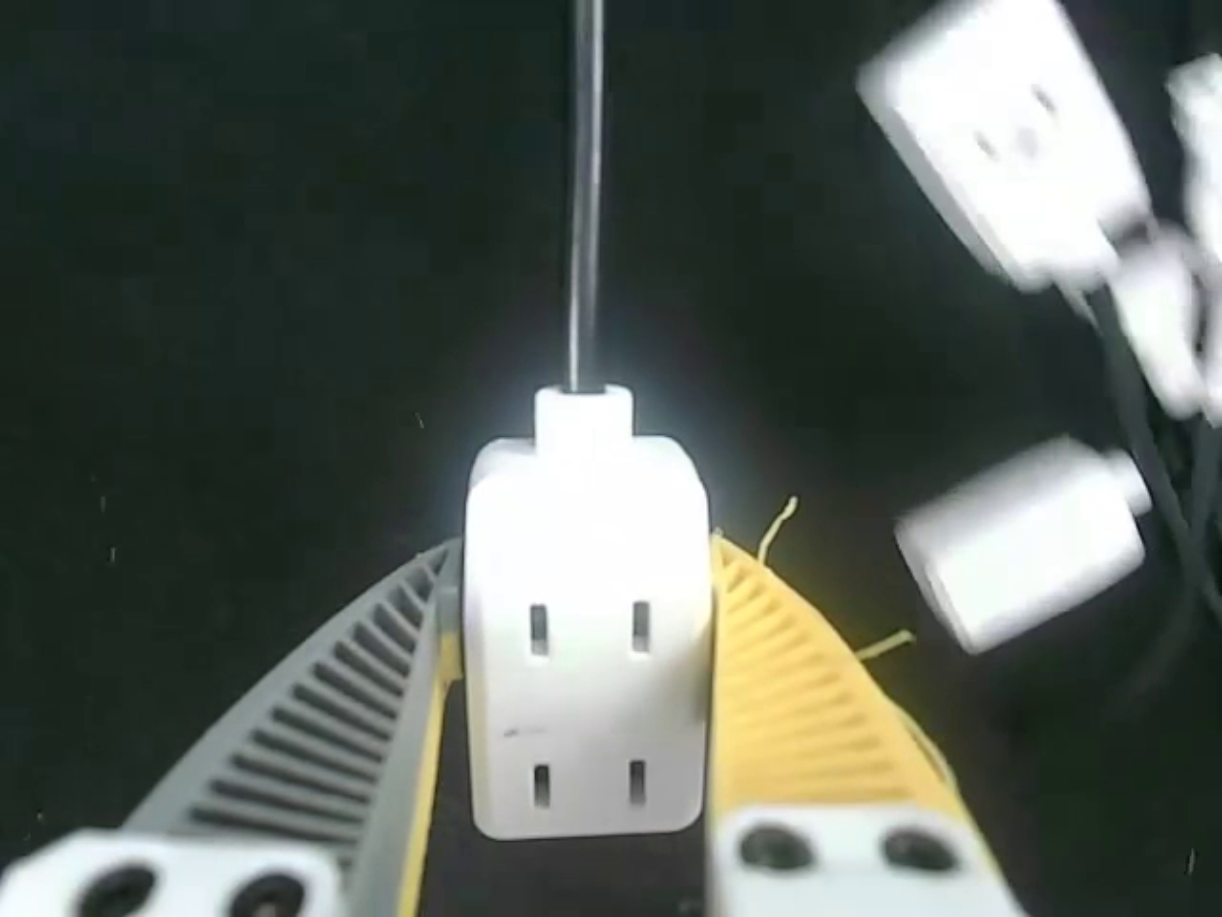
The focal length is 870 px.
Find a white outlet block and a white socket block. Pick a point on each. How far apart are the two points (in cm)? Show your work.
White outlet block: at (990, 104), depth ≈ 16.9 cm
White socket block: at (587, 572), depth ≈ 11.3 cm
Difference in the image plane ≈ 11.4 cm
Depth difference = 16.9 - 11.3 = 5.6 cm
Total distance = √(difference in the image plane² + depth difference²) = √(11.4² + 5.6²) = 12.7 cm
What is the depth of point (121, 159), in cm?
17.7
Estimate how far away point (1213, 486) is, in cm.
21.0
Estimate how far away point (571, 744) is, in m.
0.120
